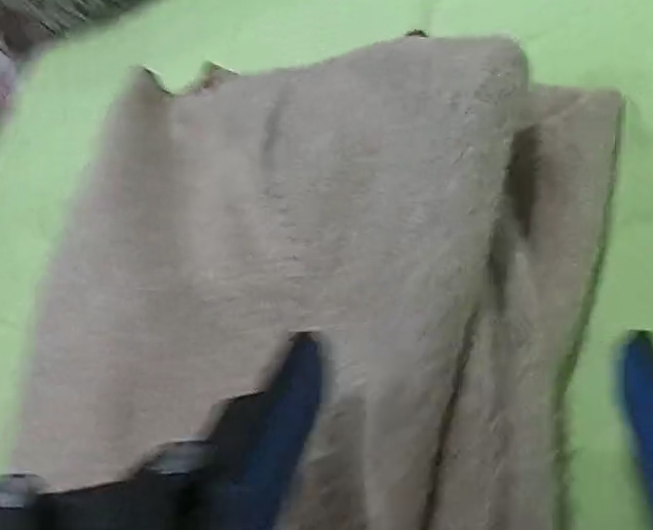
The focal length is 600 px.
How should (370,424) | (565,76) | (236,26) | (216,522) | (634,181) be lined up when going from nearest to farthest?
(216,522)
(370,424)
(634,181)
(565,76)
(236,26)

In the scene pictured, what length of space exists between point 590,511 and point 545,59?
0.518 ft

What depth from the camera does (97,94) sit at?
44.8 centimetres

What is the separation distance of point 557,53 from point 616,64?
0.084 feet

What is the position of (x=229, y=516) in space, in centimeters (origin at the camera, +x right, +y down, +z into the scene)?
(-1.4, 3.4, 7.7)

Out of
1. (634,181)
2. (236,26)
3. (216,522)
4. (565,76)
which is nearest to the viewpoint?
(216,522)

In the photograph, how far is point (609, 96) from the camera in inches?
6.70

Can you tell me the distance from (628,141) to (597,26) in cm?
5.5

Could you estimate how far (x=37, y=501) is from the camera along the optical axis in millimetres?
78

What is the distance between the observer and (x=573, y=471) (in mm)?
143

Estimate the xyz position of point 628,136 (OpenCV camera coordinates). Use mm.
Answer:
(94, -40, 170)

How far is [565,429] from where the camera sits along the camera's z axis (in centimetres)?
15.0

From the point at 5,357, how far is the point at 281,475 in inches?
15.27

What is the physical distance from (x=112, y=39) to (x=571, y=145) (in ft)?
1.443

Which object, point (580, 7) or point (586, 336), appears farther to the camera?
point (580, 7)

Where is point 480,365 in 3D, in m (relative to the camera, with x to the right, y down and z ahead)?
(0.036, 0.025, 0.141)

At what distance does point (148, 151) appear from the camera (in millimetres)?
259

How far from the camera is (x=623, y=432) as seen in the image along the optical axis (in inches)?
5.50

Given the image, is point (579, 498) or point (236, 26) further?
point (236, 26)

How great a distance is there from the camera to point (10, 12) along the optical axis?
59.5cm

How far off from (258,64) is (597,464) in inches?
10.36

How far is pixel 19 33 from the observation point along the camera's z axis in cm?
61.3
